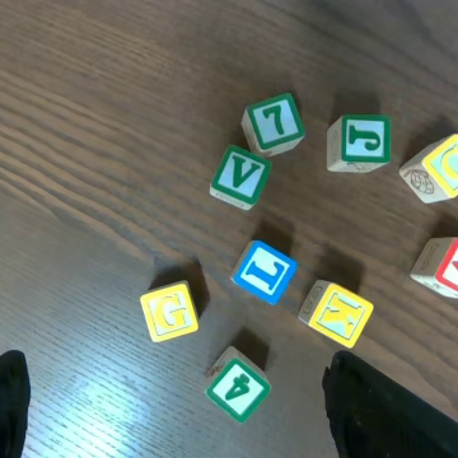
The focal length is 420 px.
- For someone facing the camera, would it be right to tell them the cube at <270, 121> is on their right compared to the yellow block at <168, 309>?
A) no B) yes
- A)
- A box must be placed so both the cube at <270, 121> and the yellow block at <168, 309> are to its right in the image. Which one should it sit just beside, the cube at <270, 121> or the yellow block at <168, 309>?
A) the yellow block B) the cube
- A)
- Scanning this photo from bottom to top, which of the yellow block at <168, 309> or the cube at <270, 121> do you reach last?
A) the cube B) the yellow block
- A)
